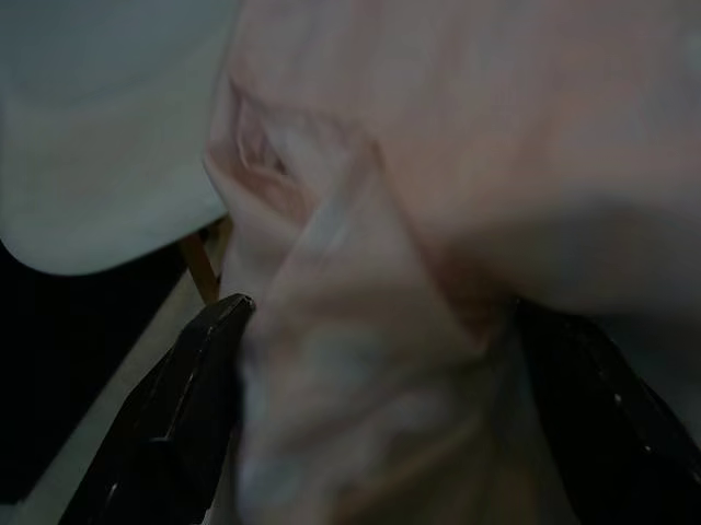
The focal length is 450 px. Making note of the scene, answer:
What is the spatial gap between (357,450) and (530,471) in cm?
3.9

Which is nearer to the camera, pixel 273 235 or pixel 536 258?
pixel 536 258

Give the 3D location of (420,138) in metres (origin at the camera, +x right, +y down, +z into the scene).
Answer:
(0.012, -0.023, 0.084)

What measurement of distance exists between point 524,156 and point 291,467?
68 millimetres

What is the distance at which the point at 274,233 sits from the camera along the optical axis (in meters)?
0.104

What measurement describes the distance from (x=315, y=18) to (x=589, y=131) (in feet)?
0.265

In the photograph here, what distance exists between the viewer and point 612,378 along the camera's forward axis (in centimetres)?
7.0

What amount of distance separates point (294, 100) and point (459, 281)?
65 millimetres

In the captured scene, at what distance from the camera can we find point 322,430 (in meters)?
0.082

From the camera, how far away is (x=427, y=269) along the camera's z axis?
7.8 centimetres

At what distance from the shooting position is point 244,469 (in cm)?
8.5

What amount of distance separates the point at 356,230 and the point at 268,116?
52 millimetres

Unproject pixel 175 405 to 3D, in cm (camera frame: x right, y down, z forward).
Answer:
(-2.9, 2.3, 7.2)

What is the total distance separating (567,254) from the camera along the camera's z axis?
0.071 m

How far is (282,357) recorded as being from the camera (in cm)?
8.5

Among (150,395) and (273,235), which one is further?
(273,235)

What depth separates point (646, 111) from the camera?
0.218ft

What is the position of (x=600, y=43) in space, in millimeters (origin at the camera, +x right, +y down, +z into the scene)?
(41, -36, 73)

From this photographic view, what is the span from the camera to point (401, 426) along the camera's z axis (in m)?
0.084

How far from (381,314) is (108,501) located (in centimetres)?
5.0
